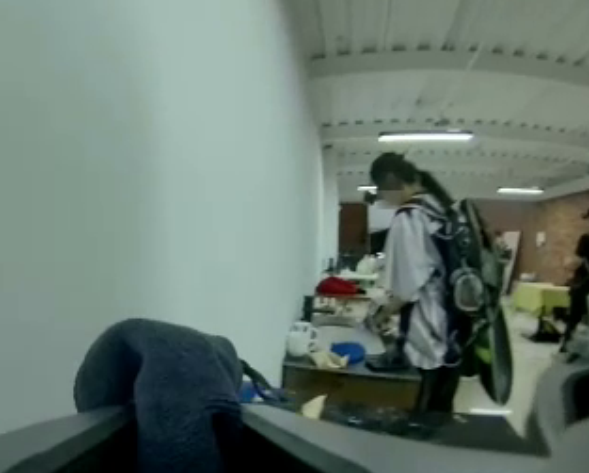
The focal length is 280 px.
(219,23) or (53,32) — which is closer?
(53,32)

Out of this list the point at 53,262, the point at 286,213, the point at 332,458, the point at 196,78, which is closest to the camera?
the point at 332,458

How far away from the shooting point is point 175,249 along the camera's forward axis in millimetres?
252

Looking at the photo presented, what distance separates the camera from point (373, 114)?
12.716ft

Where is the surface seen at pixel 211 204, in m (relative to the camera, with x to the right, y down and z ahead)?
(-0.099, -0.041, 0.339)

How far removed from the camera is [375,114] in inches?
151.89

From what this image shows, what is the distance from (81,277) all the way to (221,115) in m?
0.31

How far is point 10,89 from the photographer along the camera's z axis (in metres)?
0.08

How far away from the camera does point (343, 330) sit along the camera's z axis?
144.5 centimetres

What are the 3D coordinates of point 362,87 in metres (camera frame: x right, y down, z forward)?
(0.809, -1.597, 3.119)

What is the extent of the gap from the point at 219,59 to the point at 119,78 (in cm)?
25.2

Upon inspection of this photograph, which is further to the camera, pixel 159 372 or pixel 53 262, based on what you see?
pixel 53 262

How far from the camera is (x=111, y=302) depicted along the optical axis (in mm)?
161

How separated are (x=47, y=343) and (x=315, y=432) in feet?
0.46

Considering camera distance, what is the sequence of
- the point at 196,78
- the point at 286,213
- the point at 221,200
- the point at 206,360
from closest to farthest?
the point at 206,360 → the point at 196,78 → the point at 221,200 → the point at 286,213

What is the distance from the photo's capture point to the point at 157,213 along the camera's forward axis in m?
0.22

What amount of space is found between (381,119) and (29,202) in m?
4.48

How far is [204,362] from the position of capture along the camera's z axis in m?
0.09

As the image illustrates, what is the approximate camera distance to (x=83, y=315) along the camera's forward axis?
133mm

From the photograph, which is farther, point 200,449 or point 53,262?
point 53,262

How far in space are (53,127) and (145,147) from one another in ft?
0.30

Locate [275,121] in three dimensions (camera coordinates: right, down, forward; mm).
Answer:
(-39, -317, 783)

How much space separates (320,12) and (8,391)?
2794 mm
